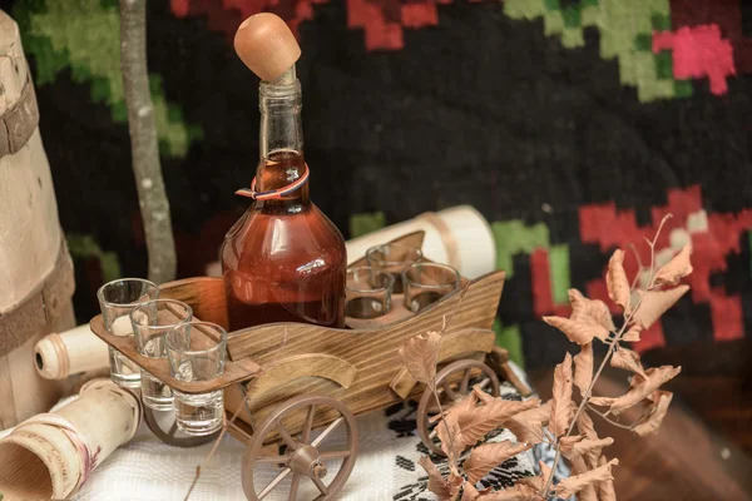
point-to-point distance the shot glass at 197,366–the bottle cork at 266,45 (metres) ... 0.20
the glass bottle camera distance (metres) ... 1.00
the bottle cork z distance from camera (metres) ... 0.95
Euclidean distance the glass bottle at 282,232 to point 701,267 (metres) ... 0.48
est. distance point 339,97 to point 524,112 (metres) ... 0.15
